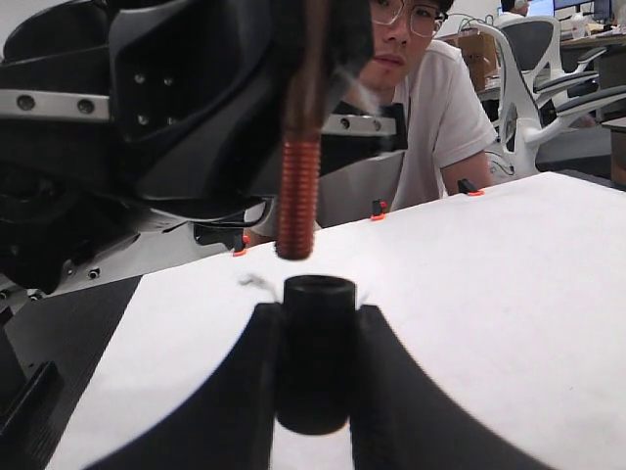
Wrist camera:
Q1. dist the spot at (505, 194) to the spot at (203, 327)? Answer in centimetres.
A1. 44.0 cm.

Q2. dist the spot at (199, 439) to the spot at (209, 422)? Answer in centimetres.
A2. 0.4 cm.

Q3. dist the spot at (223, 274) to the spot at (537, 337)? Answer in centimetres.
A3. 35.9 cm.

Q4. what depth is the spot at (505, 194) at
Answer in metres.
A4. 0.658 m.

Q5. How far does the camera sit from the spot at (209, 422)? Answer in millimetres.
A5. 69 mm.

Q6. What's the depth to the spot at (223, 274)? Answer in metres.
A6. 0.579 m.

